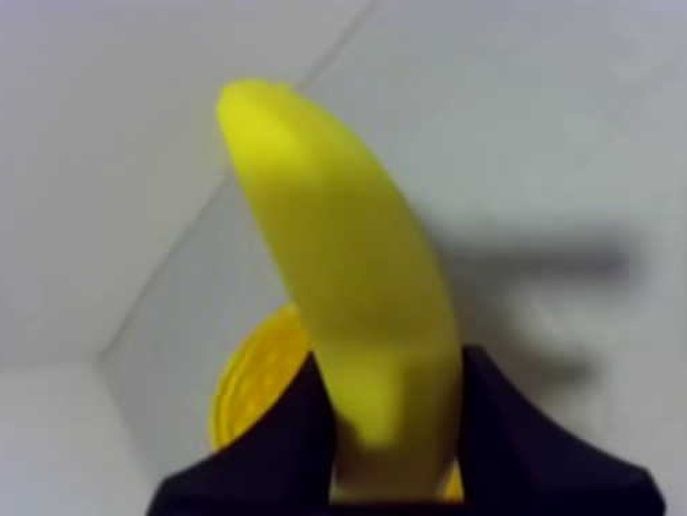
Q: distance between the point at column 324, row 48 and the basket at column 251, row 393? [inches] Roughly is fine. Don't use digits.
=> Twelve inches.
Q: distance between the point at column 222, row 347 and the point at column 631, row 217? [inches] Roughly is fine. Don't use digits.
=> Fifteen inches.
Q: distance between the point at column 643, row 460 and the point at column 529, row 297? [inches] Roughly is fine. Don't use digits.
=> Six inches.
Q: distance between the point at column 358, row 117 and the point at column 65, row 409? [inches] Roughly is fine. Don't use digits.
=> Twenty inches.
